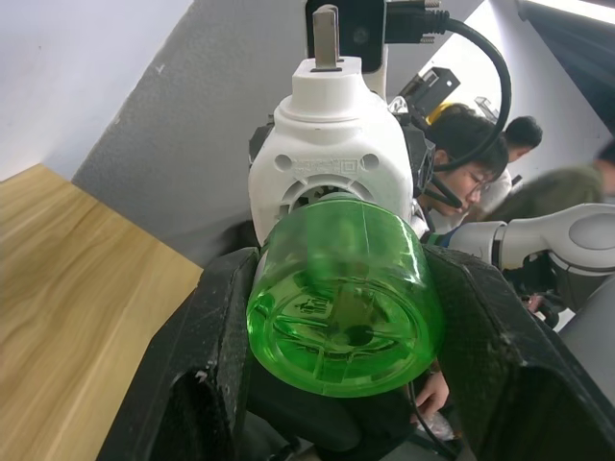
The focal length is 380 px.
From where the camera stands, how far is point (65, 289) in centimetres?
39.3

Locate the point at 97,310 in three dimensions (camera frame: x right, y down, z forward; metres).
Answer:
(-0.221, 0.087, 0.402)

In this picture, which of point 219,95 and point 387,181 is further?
point 219,95

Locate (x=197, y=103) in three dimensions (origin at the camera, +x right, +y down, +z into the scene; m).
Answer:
(-0.192, -0.221, 0.673)

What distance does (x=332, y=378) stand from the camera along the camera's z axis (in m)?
0.091

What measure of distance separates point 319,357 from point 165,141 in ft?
2.309

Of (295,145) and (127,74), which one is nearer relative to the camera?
(295,145)

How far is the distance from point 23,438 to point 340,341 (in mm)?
307

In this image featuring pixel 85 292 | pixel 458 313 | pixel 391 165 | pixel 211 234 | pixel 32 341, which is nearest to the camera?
pixel 458 313

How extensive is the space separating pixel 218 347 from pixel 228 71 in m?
0.659

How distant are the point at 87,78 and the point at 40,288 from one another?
24.9cm

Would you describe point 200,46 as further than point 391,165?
Yes

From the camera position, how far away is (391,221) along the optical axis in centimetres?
9.3

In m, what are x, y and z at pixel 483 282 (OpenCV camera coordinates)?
(0.034, 0.010, 0.072)

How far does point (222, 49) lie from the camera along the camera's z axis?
2.039 ft

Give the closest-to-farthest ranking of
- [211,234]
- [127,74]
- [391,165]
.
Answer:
[391,165] < [127,74] < [211,234]

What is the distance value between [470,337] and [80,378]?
366 mm

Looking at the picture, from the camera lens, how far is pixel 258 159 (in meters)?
0.123

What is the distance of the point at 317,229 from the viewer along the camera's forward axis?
8.7cm

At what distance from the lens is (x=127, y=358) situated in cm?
38.2

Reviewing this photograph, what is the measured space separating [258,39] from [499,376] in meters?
0.655

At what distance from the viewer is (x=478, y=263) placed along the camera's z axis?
0.259 feet

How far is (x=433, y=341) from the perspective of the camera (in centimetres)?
8.0
